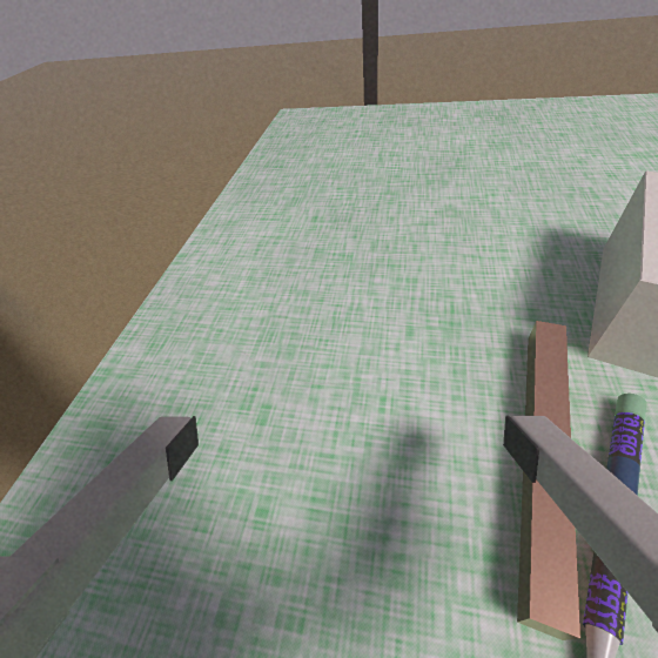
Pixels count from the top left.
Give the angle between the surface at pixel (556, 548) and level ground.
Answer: Roughly 0 degrees
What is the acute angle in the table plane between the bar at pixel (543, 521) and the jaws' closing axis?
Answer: Roughly 71 degrees
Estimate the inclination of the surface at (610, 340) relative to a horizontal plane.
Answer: Roughly 90 degrees
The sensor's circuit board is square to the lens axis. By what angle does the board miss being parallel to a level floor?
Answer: Roughly 42 degrees
